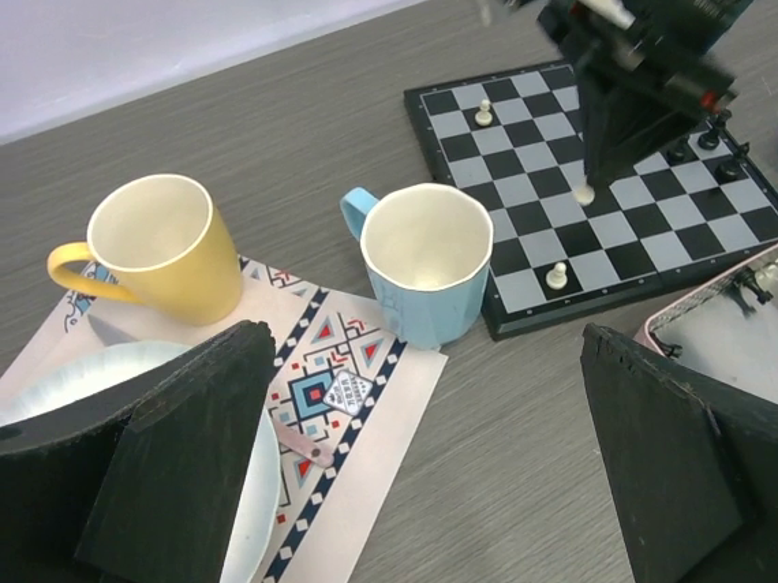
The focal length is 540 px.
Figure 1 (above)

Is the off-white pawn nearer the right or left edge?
right
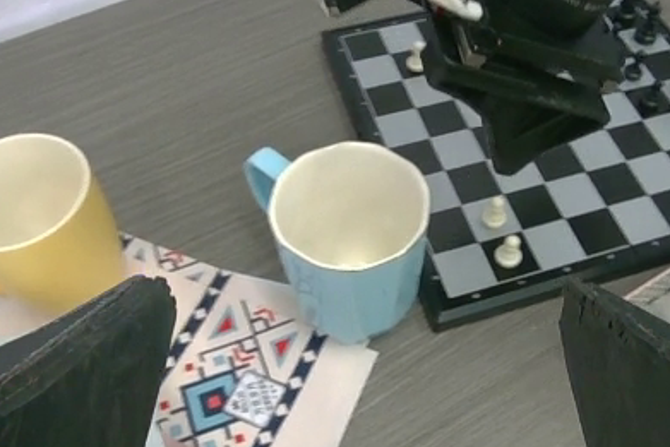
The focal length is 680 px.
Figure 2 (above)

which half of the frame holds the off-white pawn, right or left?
right
